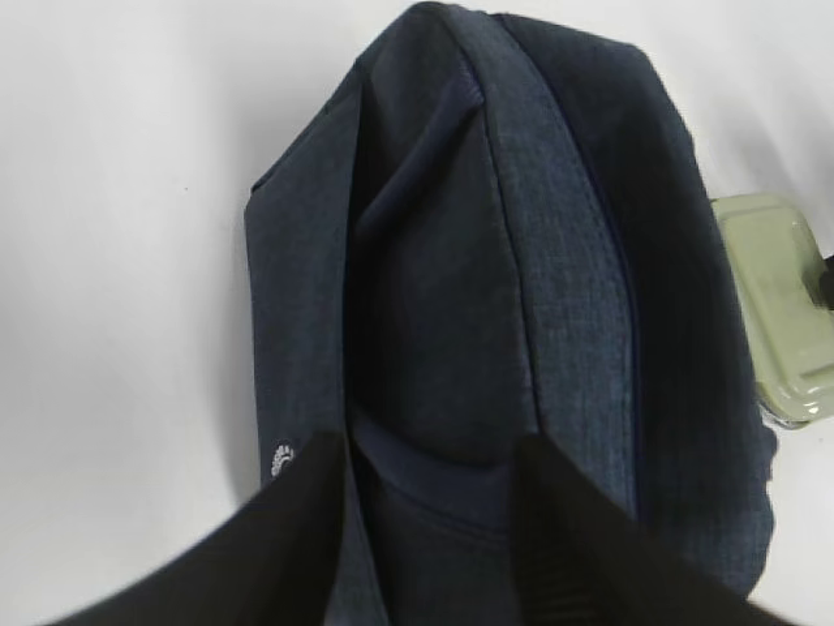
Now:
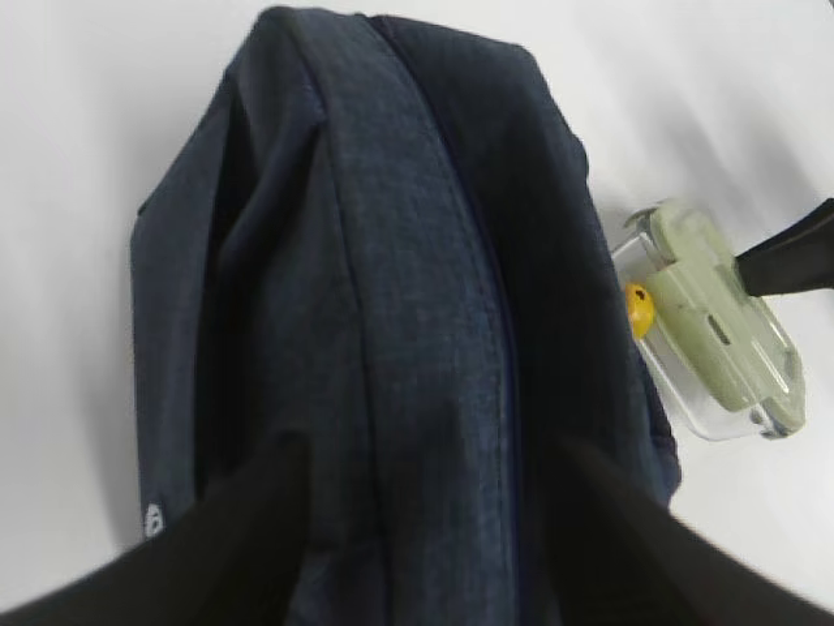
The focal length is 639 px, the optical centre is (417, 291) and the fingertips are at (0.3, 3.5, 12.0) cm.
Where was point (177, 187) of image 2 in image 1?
[302, 165]
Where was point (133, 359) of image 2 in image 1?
[252, 322]
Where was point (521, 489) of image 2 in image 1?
[640, 440]
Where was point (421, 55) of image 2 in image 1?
[540, 51]
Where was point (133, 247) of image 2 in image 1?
[248, 220]
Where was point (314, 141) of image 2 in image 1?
[469, 121]
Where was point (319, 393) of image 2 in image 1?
[474, 340]
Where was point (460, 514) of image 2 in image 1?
[597, 451]
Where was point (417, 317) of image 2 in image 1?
[564, 278]
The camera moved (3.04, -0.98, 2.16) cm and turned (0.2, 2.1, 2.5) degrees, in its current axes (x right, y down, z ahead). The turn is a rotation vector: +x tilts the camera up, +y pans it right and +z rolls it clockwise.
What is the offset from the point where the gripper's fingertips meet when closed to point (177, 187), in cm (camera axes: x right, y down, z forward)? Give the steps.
Match in image 1: (302, 165)
Lens distortion: small
With the camera's turn undone = (302, 165) rotated by (-0.2, -2.1, -2.5) degrees = (272, 172)
Shift in x = 272 - 177 = 95 px
Pixels from centre = 272 - 417 = -145 px
Depth = (focal length · move right - pixels from centre · move ahead) / shift = (639 · 3.04 - (-145) · 2.16) / 95 = (1942.56 - (-313.2)) / 95 = 2255.76 / 95 = 23.7 cm
Right of the camera = (x - centre x) · depth / focal length = (177 - 417) · 23.7 / 639 = -8.9 cm
Down from the camera = (y - centre y) · depth / focal length = (187 - 291) · 23.7 / 639 = -3.9 cm
Offset = (right, down, depth) - fingertips = (-8.9, -3.9, 23.7) - (0.3, 3.5, 12.0) = (-9.2, -7.4, 11.7) cm
Would closing now pinch that exact spot? no
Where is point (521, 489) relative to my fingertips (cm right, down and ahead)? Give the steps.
Match in image 1: (640, 440)
Lens distortion: small
With the camera's turn undone = (640, 440) rotated by (-0.2, -2.1, -2.5) degrees = (620, 431)
Shift in x = 620 - 521 = 99 px
Pixels from centre = 620 - 417 = 203 px
Depth = (focal length · move right - pixels from centre · move ahead) / shift = (639 · 3.04 - 203 · 2.16) / 99 = (1942.56 - 438.48) / 99 = 1504.08 / 99 = 15.2 cm
Right of the camera = (x - centre x) · depth / focal length = (521 - 417) · 15.2 / 639 = 2.5 cm
Down from the camera = (y - centre y) · depth / focal length = (489 - 291) · 15.2 / 639 = 4.7 cm
Offset = (right, down, depth) - fingertips = (2.5, 4.7, 15.2) - (0.3, 3.5, 12.0) = (2.2, 1.2, 3.2) cm
Would closing now pinch that exact spot? no
